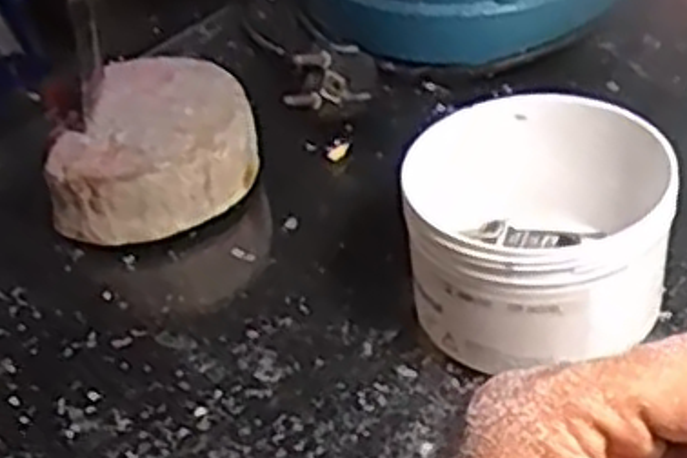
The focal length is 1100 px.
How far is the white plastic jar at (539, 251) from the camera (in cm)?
39.6
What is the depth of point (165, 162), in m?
0.456
